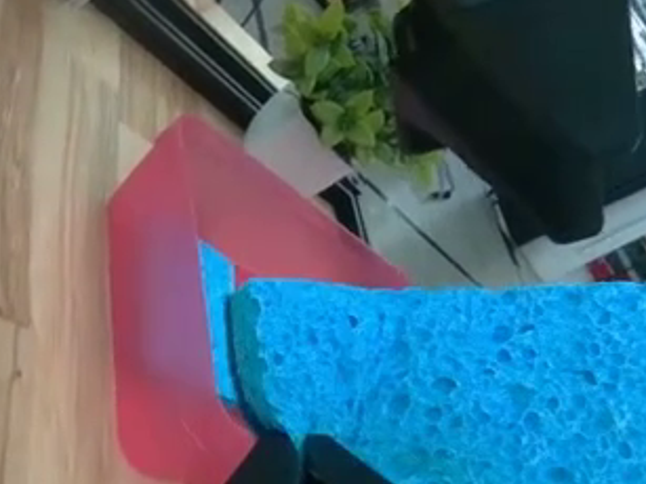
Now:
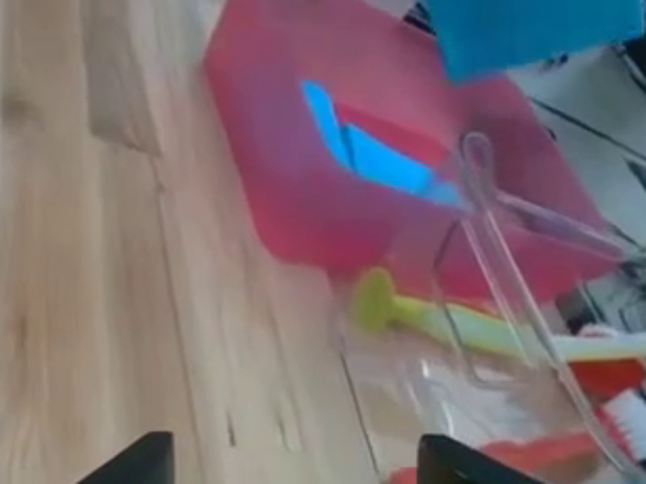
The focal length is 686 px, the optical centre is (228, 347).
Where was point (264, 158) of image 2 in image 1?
[145, 356]
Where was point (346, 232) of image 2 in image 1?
[216, 465]
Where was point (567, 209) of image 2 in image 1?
hidden
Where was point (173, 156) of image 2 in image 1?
[43, 327]
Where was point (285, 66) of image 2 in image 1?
[191, 265]
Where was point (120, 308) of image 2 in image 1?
out of view
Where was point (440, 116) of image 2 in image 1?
hidden
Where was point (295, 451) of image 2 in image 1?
out of view
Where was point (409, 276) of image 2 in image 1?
out of view
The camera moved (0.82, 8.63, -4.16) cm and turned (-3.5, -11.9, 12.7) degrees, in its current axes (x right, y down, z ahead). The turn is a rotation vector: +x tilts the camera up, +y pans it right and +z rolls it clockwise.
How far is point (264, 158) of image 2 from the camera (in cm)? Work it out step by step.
Same point in image 1: (145, 356)
Lens distortion: small
Corrected for the turn = (145, 356) rotated by (3.5, 11.9, -12.7) degrees = (286, 317)
Disparity in y = 317 - 158 = 159 px
Pixels from centre = 317 - 347 = -30 px
Depth = (focal length * move down - pixels from centre * move ahead) / disparity = (686 * 8.63 - (-30) * (-4.16)) / 159 = (5920.18 - 124.8) / 159 = 5795.38 / 159 = 36.4 cm
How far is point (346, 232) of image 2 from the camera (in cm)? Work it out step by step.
Same point in image 1: (216, 465)
Lens distortion: small
Corrected for the turn = (216, 465) rotated by (3.5, 11.9, -12.7) degrees = (381, 408)
Disparity in y = 408 - 232 = 176 px
Pixels from centre = 408 - 347 = 61 px
Depth = (focal length * move down - pixels from centre * move ahead) / disparity = (686 * 8.63 - 61 * (-4.16)) / 176 = (5920.18 - (-253.76)) / 176 = 6173.94 / 176 = 35.1 cm
